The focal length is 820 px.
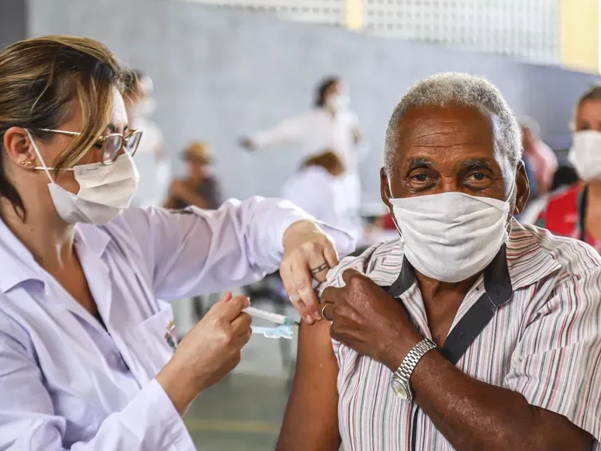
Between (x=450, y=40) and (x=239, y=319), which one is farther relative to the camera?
(x=450, y=40)

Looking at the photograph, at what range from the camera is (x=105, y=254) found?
1.95 meters

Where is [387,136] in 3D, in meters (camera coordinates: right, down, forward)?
(0.15, -0.16, 1.45)

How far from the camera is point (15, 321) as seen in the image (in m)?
1.59

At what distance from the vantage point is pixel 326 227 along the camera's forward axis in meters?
2.03

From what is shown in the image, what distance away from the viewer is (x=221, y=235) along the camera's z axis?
213 cm

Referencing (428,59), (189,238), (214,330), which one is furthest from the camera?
(428,59)

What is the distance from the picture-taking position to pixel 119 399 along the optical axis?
1.72 metres

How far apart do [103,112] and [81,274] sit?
393 mm

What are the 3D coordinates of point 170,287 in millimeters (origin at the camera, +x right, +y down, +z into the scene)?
(-336, 160, 2141)

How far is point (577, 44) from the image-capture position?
15.1 m

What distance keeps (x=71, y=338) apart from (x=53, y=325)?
1.9 inches

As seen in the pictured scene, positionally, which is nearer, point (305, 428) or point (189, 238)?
point (305, 428)

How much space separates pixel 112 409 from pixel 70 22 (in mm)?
6912

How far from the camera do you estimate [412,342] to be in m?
1.31

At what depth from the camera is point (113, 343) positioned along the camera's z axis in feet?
5.85

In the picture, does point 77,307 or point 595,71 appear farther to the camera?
point 595,71

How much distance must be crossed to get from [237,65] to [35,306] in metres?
8.51

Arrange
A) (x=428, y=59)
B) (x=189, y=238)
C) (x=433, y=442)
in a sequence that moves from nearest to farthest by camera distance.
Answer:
(x=433, y=442), (x=189, y=238), (x=428, y=59)

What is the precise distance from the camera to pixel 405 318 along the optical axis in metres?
1.36

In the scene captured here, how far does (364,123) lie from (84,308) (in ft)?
32.8

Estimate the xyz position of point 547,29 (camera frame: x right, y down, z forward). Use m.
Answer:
(4.77, -3.77, 15.74)

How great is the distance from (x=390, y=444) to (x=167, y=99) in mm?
8029
